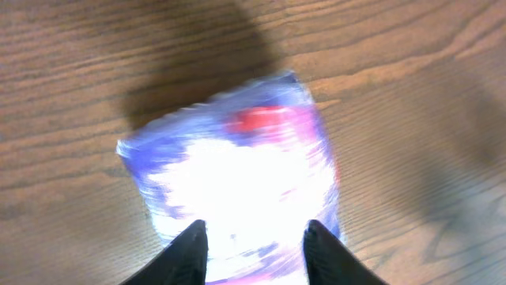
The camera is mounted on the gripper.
Q1. Would you say the purple package is less than 30 millimeters from the gripper's fingertips? (yes/no)
A1. No

